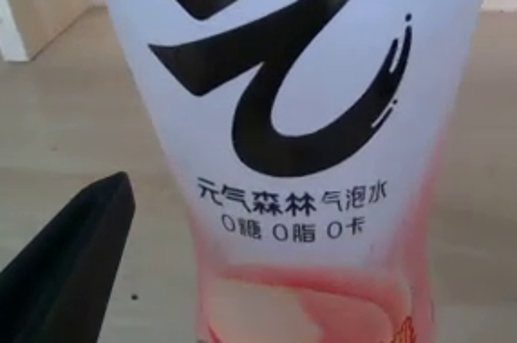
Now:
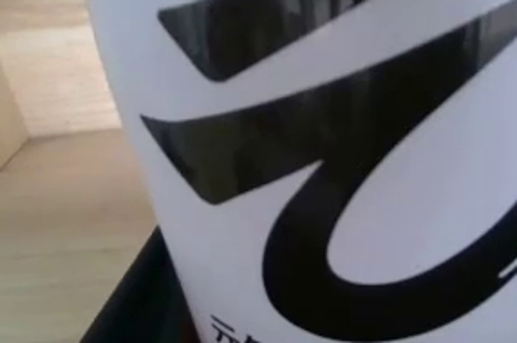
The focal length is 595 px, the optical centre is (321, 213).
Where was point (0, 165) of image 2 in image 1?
[64, 27]
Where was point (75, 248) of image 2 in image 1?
[125, 105]
